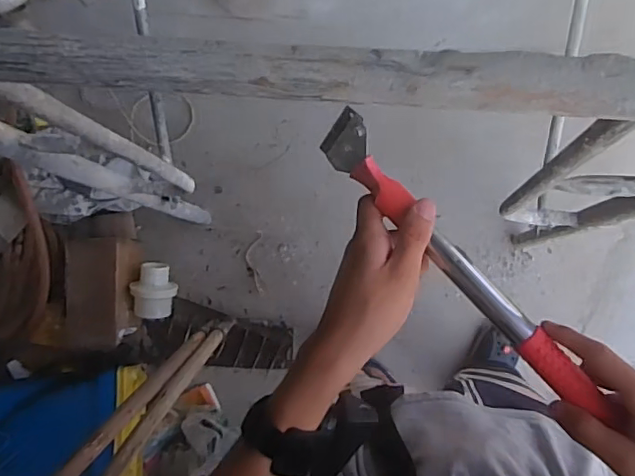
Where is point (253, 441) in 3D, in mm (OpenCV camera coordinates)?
(-44, 140, 385)

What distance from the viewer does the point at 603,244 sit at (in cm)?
144.3

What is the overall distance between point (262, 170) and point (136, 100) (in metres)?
0.41

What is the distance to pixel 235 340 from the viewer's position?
156.5 centimetres

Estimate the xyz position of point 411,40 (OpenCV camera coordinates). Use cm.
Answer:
(27.4, -57.4, 161.0)

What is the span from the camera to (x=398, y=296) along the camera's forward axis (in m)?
0.38

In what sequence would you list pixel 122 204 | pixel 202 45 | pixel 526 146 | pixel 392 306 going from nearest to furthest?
pixel 392 306 → pixel 202 45 → pixel 526 146 → pixel 122 204

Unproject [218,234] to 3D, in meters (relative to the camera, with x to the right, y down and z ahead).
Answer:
(-0.283, -0.010, 1.612)

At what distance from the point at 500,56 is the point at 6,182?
1.57m

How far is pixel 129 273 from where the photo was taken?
5.208 ft

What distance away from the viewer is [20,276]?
1.66 metres

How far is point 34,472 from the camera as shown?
1.38 metres

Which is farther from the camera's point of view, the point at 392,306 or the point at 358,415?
the point at 358,415

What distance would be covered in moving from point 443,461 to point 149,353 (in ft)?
4.33

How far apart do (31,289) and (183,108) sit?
67.5 cm

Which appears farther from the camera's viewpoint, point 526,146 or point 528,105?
point 526,146

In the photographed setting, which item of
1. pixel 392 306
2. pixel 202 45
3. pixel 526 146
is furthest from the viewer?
pixel 526 146

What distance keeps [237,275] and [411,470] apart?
117.9 centimetres

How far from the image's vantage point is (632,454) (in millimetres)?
354

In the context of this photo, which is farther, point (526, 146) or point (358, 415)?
point (526, 146)

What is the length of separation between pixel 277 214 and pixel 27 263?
74.2cm

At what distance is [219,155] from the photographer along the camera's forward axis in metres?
1.64

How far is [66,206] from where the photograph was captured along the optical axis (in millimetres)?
1567
